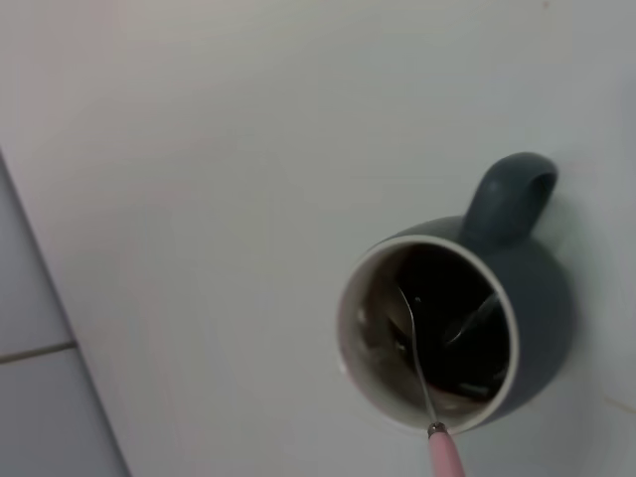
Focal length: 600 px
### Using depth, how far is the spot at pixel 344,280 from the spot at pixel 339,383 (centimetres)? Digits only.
6.2

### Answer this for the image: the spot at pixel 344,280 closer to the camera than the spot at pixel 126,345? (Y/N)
Y

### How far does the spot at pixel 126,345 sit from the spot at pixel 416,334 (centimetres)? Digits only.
25.7

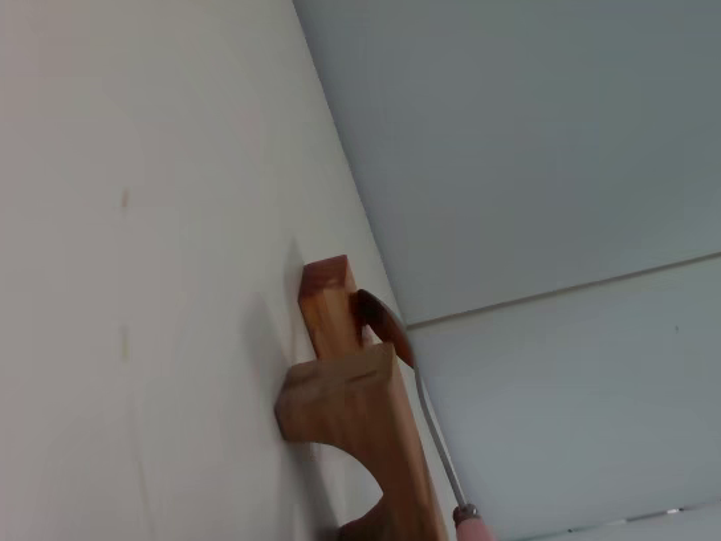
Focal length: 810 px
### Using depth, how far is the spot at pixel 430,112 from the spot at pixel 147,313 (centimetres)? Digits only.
39.9

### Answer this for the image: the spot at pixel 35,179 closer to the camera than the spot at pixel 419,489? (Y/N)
Y

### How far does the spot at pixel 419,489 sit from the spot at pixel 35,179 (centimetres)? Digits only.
11.8

